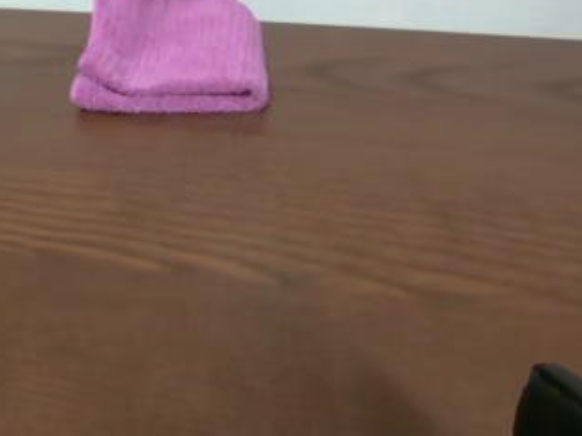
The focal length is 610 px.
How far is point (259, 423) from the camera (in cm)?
26.3
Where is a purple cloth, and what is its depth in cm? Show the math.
Position in the image: (174, 51)
Edges: (88, 41), (261, 41)
Span in the image = 261 - 88 = 173 px
True span ~ 14.1 cm
Distance from the camera = focal length * true span / span in the image = 610 * 14.1 / 173 = 49.7 cm
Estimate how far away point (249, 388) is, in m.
0.277
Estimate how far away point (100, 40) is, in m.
0.499
